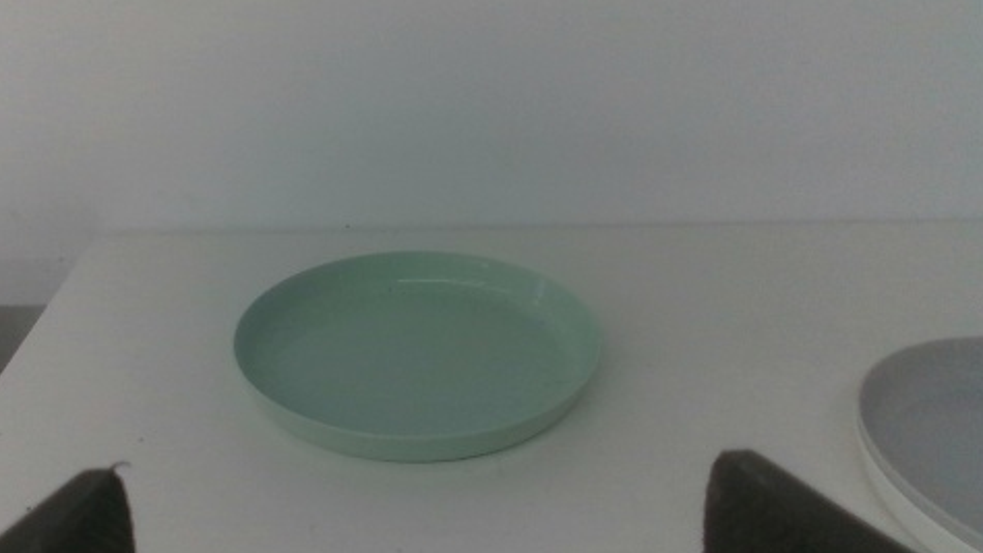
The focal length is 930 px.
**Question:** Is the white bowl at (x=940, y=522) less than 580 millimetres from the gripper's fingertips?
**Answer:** Yes.

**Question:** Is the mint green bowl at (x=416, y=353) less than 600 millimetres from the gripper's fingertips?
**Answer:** Yes.

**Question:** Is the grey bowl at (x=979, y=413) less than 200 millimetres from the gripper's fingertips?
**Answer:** No.

